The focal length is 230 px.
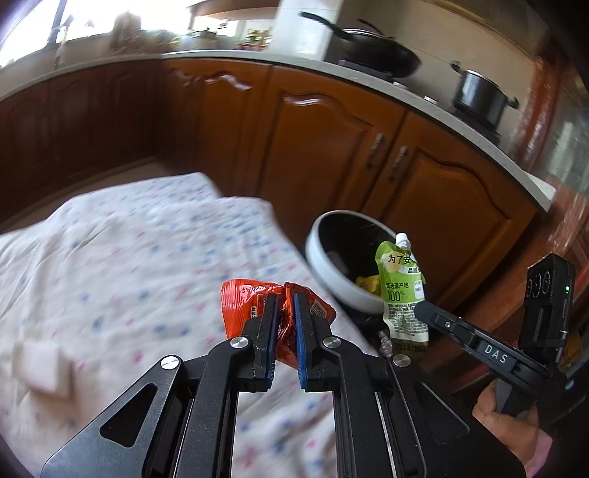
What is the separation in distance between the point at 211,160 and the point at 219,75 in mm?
394

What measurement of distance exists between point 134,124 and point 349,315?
149.4 cm

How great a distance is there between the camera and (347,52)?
604 millimetres

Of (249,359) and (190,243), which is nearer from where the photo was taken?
(249,359)

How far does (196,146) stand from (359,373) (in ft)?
3.729

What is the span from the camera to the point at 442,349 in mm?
565

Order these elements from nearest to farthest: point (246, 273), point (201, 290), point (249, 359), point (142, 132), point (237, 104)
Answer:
point (249, 359) → point (201, 290) → point (246, 273) → point (237, 104) → point (142, 132)

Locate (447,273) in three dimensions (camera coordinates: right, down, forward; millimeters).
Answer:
(482, 93, 535)

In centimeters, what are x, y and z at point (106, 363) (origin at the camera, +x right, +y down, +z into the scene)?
(-17.5, 12.1, 14.8)

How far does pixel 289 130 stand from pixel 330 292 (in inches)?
22.09

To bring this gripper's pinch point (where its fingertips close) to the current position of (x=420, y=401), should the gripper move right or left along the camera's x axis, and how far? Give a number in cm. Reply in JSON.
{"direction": "right", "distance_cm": 4.2}

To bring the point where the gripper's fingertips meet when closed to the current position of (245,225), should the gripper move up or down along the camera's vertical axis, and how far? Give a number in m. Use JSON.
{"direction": "up", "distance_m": 0.059}

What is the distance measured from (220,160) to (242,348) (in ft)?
3.170

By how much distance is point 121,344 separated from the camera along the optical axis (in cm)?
17.0

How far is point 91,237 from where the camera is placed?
9.56 inches

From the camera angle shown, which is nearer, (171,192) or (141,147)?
(171,192)

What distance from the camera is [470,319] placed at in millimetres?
517

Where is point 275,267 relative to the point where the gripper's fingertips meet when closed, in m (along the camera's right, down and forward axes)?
(-0.010, -0.001, 0.169)

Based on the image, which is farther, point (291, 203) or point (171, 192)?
point (291, 203)

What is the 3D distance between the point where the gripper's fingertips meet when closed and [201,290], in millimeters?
151

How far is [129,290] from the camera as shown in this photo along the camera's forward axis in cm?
21.6

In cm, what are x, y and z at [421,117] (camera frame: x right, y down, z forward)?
(33.6, -30.2, 41.7)

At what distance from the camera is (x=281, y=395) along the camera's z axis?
181 millimetres

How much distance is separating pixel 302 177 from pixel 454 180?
18.38 inches

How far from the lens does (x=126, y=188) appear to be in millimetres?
432

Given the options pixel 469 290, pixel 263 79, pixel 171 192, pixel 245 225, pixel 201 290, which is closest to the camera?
pixel 201 290

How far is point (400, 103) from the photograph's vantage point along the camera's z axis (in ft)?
1.410
